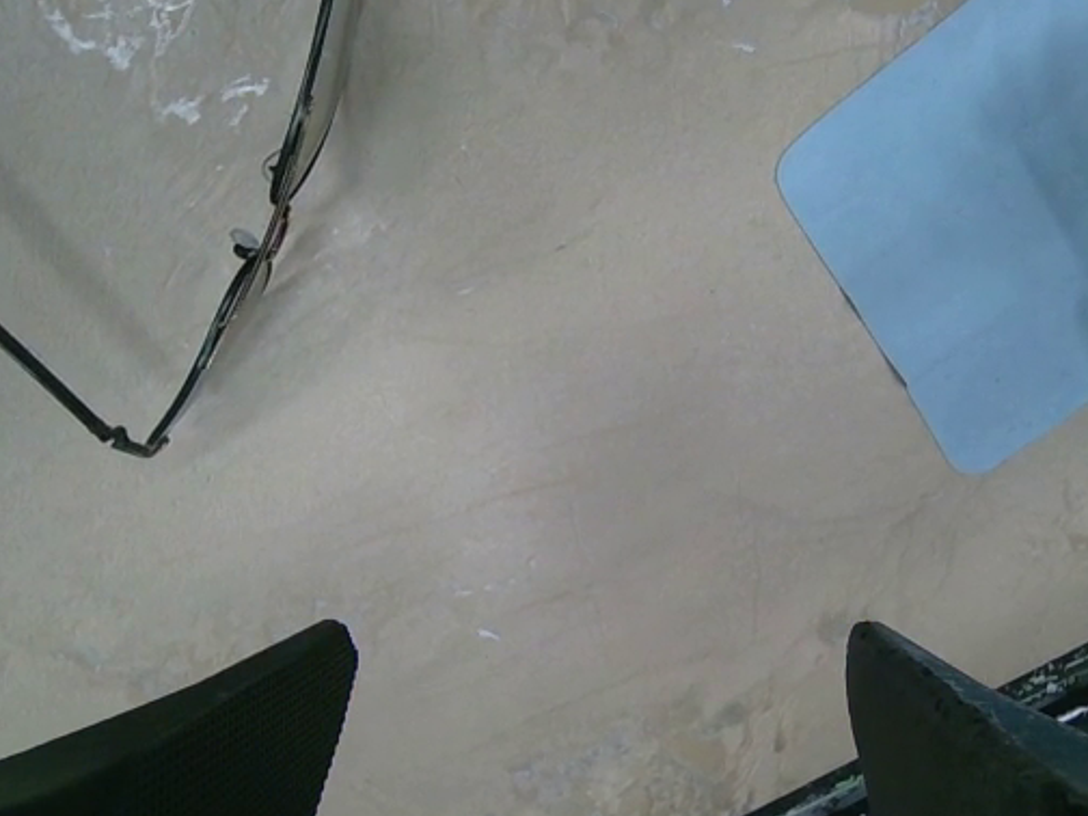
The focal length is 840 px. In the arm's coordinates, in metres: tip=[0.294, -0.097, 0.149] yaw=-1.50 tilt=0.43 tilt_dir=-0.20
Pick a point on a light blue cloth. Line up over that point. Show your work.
Light blue cloth: pixel (1050, 193)
Spot straight below the gripper: (563, 409)
Error right in the image ~ 0.153 m
Error up in the image ~ 0.066 m
Image right, in the arm's axes = (cos(yaw), sin(yaw)) = (cos(-1.50), sin(-1.50)) = (0.071, -0.997)
Image up, in the arm's axes = (-sin(yaw), cos(yaw)) = (0.997, 0.071)
Move = error right * image right + error up * image up = 0.153 * (0.071, -0.997) + 0.066 * (0.997, 0.071) = (0.077, -0.148) m
Goal = tip + move = (0.294, -0.097) + (0.077, -0.148) = (0.371, -0.245) m
Distance to move = sqrt(0.077**2 + (-0.148)**2) = 0.167 m
Lined up before the move (within 0.02 m)? 0.167 >= 0.02, so no
